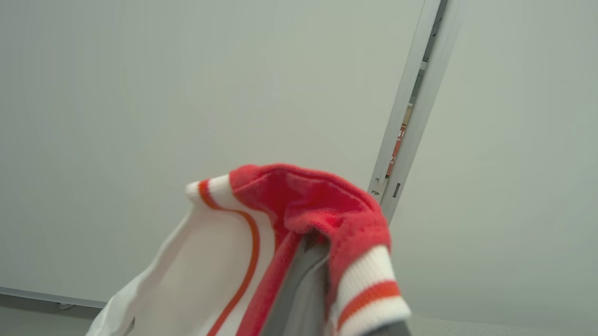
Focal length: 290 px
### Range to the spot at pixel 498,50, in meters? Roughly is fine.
0.56 m

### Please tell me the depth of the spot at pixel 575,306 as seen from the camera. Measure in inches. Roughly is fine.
31 in

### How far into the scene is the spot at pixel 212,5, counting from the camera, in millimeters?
527 mm

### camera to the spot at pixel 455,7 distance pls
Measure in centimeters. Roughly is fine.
54 cm

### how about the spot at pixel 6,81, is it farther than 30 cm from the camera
yes

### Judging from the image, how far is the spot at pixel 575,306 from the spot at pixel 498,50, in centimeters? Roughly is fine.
83 cm

